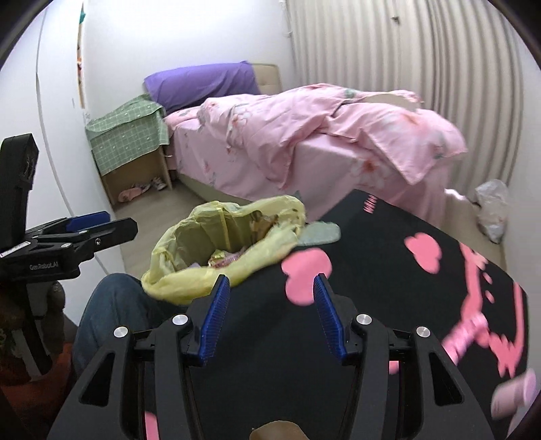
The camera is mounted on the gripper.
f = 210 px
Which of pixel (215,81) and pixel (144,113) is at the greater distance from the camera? Pixel (215,81).
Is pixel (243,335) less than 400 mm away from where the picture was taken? Yes.
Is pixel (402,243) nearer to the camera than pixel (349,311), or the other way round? Pixel (349,311).
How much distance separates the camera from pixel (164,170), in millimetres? 1579 mm.
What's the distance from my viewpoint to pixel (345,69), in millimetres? 1740 mm.
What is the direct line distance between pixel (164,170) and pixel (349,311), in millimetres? 1847 mm.
